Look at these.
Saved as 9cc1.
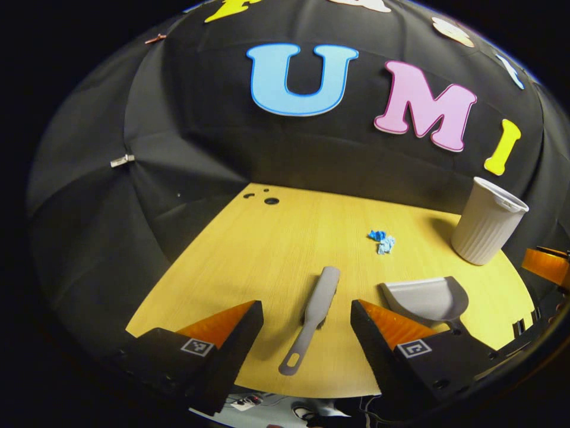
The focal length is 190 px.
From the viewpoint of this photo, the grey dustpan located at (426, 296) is 12 inches away.
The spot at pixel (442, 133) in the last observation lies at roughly 17 inches from the camera.
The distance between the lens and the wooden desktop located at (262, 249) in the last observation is 18 inches.
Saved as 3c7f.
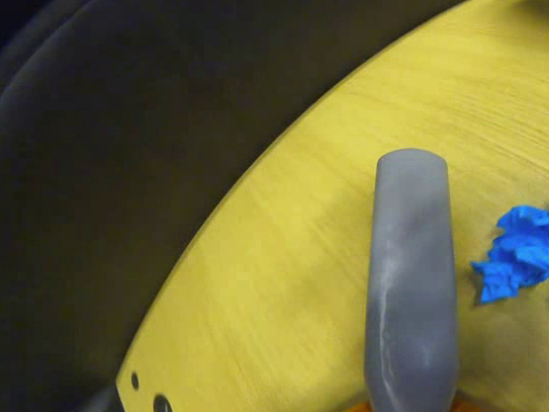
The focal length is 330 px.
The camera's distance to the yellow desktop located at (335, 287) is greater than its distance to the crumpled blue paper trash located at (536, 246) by 4 inches.
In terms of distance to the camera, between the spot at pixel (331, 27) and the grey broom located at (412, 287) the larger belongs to the spot at pixel (331, 27).
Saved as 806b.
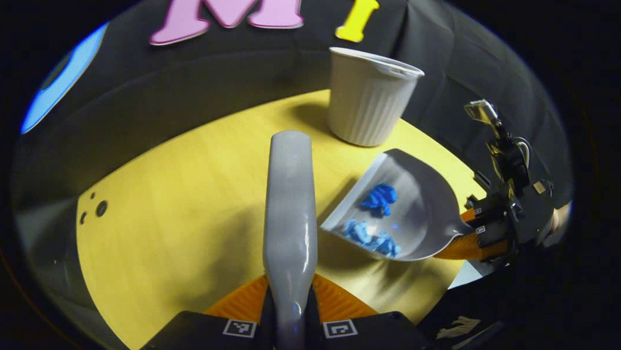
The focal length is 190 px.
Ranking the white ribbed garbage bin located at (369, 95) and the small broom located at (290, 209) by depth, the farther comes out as the white ribbed garbage bin.
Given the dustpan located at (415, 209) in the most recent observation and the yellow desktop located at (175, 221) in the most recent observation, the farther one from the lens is the dustpan.
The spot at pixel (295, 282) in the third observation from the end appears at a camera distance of 14 inches.
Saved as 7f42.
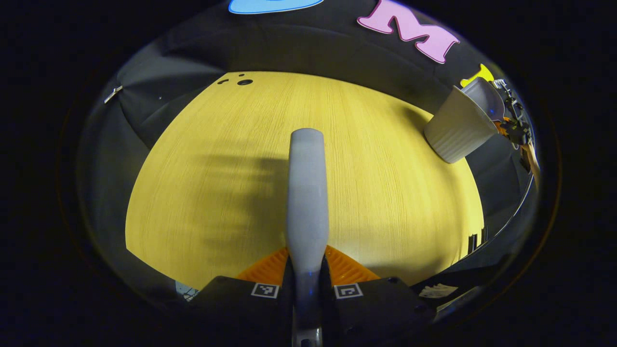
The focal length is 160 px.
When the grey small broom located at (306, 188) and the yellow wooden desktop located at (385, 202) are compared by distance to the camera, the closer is the grey small broom.
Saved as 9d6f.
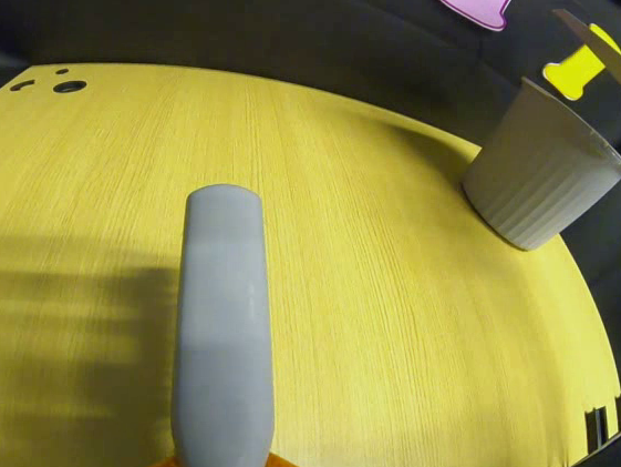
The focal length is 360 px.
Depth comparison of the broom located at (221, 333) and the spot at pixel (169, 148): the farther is the spot at pixel (169, 148).
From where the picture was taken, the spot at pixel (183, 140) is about 16 inches away.
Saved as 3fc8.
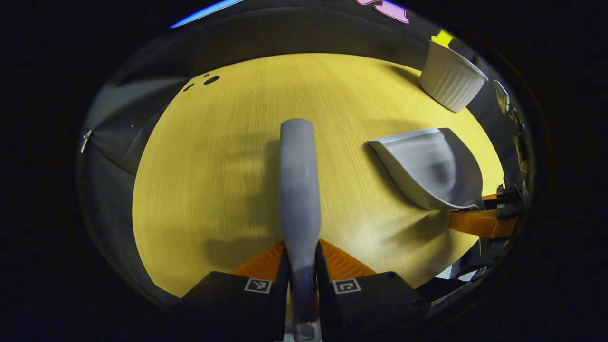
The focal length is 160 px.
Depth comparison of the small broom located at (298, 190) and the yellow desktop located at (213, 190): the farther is the yellow desktop.
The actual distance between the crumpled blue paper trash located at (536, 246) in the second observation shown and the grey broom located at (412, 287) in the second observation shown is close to 2 inches.
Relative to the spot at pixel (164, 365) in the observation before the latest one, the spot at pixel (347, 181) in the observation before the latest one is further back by 9 inches.
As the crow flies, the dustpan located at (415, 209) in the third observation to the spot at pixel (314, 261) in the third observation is 10 inches.
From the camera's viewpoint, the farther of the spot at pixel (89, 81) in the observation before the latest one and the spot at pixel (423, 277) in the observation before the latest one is the spot at pixel (89, 81) in the observation before the latest one.
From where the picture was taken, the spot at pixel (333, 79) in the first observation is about 16 inches away.
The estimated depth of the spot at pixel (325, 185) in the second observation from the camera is 9 inches.
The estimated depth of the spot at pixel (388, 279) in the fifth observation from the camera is 14 inches.
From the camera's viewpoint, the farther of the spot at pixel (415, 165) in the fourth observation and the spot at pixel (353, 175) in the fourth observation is the spot at pixel (415, 165) in the fourth observation.
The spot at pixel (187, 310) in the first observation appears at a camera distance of 11 inches.
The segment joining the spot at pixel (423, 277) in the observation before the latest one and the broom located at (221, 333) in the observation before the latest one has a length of 12 inches.
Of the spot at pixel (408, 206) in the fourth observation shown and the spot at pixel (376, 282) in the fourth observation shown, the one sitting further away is the spot at pixel (408, 206) in the fourth observation shown.
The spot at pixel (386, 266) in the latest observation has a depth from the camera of 5 inches.
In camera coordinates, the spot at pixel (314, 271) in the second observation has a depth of 8 inches.
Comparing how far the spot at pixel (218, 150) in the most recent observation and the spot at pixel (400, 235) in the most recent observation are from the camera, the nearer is the spot at pixel (400, 235) in the most recent observation.
